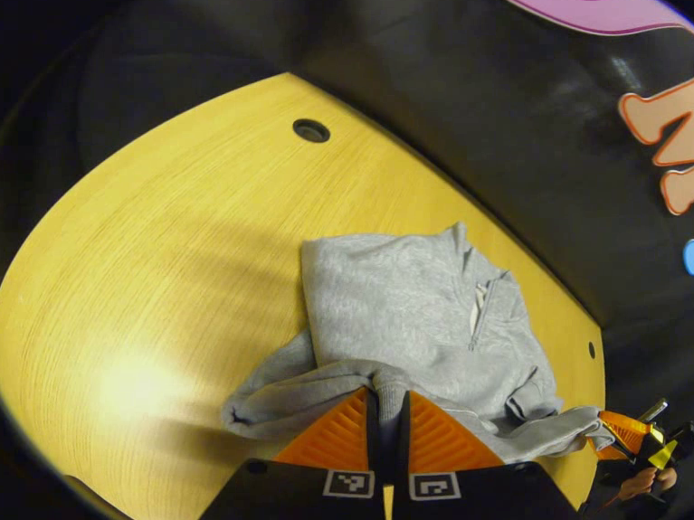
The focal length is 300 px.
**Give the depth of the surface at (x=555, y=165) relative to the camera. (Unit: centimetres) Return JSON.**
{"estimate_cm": 31.7}

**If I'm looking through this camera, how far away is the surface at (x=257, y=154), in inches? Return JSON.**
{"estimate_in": 11.0}

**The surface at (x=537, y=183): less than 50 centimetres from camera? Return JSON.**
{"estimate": true}

